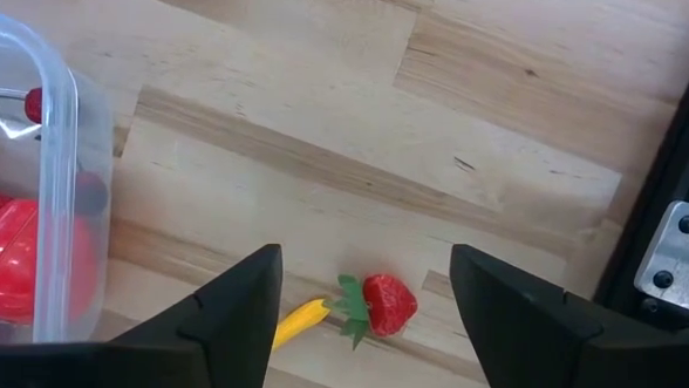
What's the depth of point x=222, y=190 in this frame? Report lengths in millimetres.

213 mm

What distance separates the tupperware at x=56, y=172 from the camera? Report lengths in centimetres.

14 cm

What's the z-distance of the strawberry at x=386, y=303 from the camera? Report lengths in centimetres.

20 cm

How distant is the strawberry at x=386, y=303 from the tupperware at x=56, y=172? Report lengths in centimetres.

15 cm

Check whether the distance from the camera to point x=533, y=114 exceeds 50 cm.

nope

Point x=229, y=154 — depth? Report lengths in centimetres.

21 cm

